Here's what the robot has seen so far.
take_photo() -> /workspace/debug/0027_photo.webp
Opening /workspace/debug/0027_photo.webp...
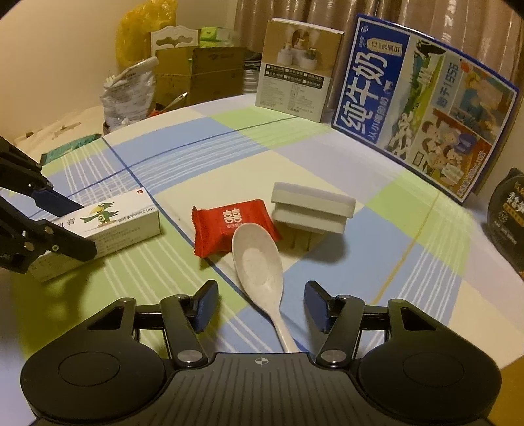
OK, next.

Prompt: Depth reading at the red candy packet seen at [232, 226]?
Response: The red candy packet seen at [232, 226] sits about 185 millimeters away.

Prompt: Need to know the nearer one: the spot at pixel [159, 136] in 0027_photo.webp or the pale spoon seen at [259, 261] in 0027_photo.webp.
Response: That's the pale spoon seen at [259, 261] in 0027_photo.webp.

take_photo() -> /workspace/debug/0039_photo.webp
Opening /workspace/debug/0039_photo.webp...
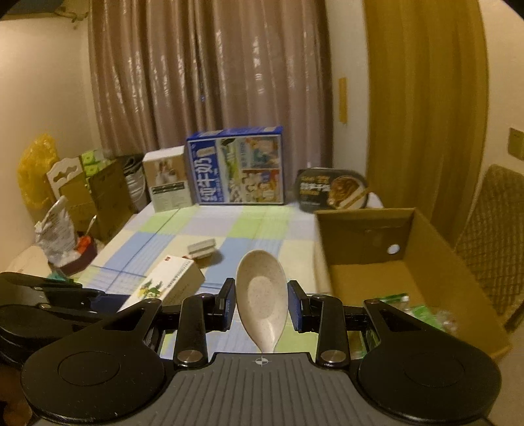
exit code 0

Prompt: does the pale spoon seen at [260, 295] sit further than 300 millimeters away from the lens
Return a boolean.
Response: false

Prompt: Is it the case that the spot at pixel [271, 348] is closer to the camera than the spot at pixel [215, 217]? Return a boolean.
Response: true

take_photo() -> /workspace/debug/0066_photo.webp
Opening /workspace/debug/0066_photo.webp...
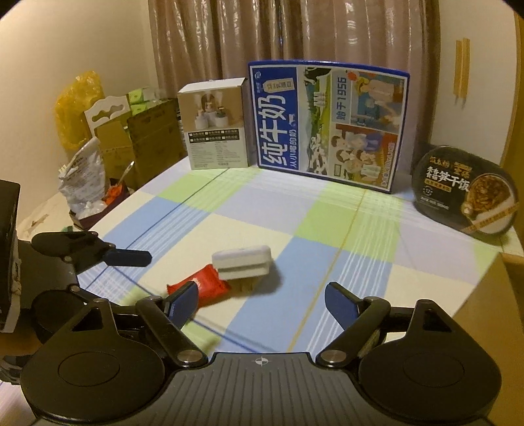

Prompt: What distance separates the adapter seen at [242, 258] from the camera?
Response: 250 millimeters.

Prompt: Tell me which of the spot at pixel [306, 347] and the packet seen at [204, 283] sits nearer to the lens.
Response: Pretty sure it's the spot at pixel [306, 347].

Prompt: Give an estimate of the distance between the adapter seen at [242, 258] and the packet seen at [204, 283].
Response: About 57 millimeters.

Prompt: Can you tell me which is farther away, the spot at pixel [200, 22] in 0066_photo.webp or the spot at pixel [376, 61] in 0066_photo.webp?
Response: The spot at pixel [200, 22] in 0066_photo.webp, it's more distant.

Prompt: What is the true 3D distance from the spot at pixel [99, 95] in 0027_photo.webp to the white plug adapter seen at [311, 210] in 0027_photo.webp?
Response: Roughly 1622 millimeters in a straight line.

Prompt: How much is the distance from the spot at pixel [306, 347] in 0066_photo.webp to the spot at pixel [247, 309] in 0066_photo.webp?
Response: ~78 millimeters

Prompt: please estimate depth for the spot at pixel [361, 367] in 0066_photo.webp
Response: Its depth is about 50 millimeters.

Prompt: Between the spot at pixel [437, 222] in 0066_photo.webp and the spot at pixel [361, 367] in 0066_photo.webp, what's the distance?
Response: Around 404 millimeters.

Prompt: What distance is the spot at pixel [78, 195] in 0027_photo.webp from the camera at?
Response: The camera is 216 millimeters from the spot at pixel [78, 195] in 0027_photo.webp.

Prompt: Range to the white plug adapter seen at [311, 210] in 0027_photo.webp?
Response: Depth: 172 millimeters.

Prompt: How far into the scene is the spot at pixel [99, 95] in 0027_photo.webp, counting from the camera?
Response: About 1112 millimeters from the camera.

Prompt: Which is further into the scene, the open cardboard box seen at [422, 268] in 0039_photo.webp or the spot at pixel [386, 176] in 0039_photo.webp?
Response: The spot at pixel [386, 176] in 0039_photo.webp, it's more distant.

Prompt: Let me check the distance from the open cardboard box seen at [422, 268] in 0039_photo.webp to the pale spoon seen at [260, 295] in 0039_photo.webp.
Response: About 398 millimeters, straight-line.

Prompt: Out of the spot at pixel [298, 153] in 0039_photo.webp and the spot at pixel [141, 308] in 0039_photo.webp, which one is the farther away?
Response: The spot at pixel [298, 153] in 0039_photo.webp, it's more distant.

